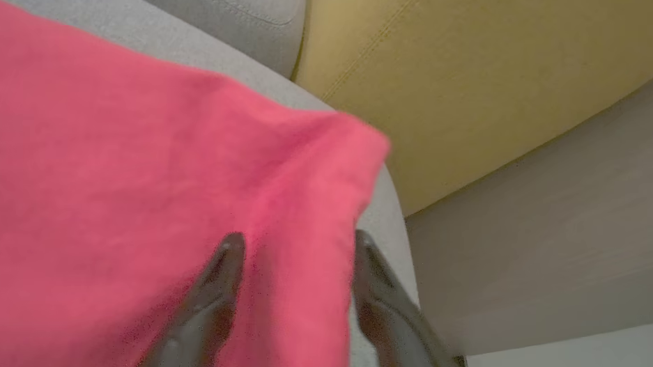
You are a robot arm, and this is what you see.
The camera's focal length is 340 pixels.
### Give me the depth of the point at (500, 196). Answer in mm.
510mm

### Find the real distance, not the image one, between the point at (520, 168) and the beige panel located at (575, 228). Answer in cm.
10.6cm

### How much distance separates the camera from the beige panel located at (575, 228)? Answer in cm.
43.1cm

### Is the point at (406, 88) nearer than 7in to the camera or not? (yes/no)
No

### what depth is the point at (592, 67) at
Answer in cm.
37.8cm

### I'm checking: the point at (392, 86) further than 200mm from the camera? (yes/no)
Yes

